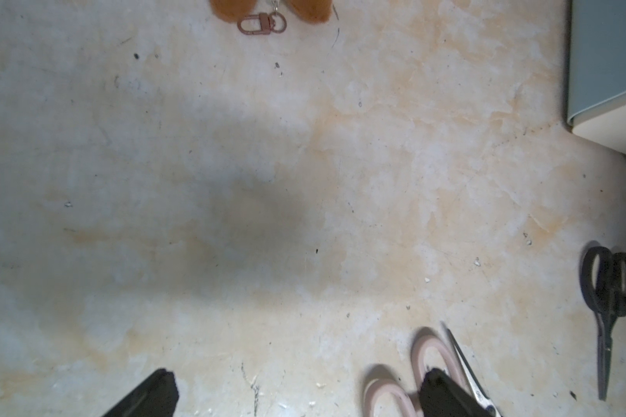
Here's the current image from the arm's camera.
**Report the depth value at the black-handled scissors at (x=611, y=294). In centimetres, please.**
22.0

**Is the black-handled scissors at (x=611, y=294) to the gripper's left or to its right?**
right

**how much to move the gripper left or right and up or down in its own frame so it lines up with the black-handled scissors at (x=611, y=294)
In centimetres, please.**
25.9 right and 5.5 down

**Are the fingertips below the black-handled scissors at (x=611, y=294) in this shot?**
yes

